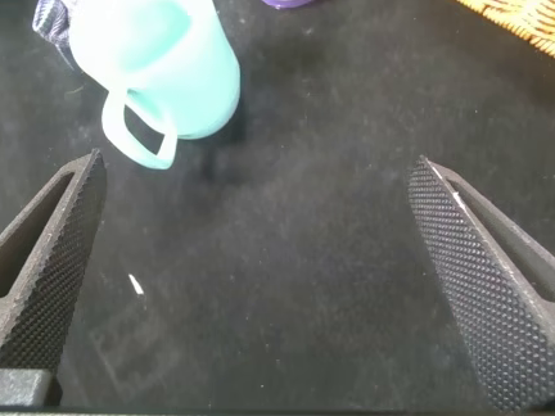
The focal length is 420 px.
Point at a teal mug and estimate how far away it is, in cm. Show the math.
Pixel: (149, 45)
Opposite edges: (95, 78), (221, 27)
Size in pixels = sqrt((221 - 95)^2 + (78 - 27)^2) = 136 px
Actual size ≈ 7.3 cm
Depth = focal length * actual size / size in pixels = 420 * 7.3 / 136 = 22.5 cm
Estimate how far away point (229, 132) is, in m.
0.282
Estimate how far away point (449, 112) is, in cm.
24.1
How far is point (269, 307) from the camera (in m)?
0.242
